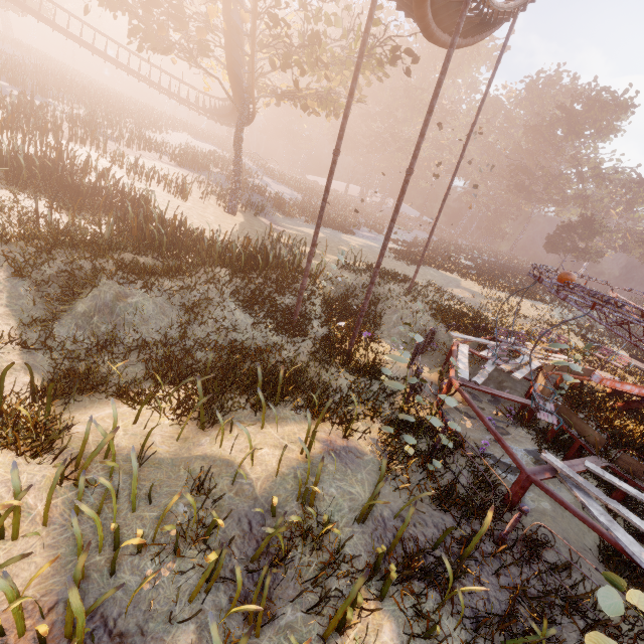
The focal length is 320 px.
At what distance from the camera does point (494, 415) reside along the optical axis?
392 inches

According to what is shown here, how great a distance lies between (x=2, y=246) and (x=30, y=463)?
6820 mm

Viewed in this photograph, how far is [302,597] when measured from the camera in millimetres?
4180

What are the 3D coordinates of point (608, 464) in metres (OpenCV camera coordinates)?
(6.32, 3.15, 7.11)

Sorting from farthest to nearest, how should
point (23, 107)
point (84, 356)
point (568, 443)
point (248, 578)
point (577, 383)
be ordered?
point (23, 107) > point (577, 383) > point (568, 443) > point (84, 356) > point (248, 578)

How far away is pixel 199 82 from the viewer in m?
73.3

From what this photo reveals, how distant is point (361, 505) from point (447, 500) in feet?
5.49

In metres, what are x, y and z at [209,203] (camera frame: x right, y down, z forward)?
(-7.44, -7.84, 21.36)

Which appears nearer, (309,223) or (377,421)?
(377,421)

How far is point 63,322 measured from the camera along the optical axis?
745cm

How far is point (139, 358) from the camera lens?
798 centimetres

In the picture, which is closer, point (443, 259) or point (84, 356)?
point (84, 356)

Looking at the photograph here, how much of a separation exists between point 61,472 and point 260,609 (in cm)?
284

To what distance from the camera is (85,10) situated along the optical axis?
1602 centimetres

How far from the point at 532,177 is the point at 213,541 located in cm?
6287

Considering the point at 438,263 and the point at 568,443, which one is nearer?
the point at 568,443

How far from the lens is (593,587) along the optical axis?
5.28 metres

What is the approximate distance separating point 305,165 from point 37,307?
6547 cm

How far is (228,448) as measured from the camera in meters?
6.13

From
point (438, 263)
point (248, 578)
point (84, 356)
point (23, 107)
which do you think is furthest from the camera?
point (438, 263)

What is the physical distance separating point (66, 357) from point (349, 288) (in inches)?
444

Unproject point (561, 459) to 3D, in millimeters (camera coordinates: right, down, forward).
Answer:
(6003, 3436, 8055)

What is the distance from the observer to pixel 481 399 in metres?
10.9
